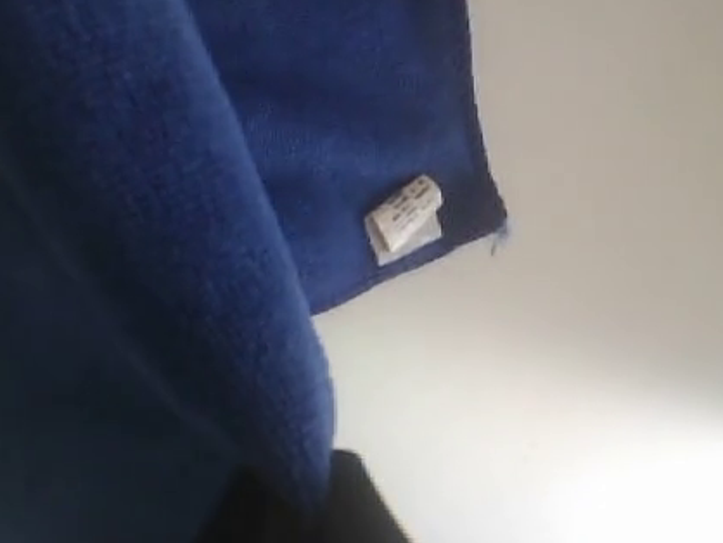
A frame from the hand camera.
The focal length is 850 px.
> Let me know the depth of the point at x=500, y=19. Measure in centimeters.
~30.0 centimeters
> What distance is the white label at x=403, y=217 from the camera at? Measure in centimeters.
~25.8 centimeters
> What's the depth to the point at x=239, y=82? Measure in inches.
~8.5 inches
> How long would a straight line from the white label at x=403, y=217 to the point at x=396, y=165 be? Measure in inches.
~0.6 inches
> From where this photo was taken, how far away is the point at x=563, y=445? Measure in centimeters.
~35.0 centimeters
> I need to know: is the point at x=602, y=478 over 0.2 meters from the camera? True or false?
true
